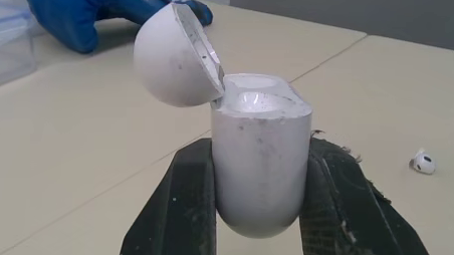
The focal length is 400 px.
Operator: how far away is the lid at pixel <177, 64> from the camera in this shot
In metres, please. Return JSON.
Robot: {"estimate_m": 0.072}
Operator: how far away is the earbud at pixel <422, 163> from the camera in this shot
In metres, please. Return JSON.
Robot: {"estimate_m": 0.303}
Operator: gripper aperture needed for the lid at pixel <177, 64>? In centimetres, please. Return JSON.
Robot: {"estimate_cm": 1.5}
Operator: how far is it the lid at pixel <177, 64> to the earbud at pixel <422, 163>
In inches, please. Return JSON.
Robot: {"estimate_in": 11.3}
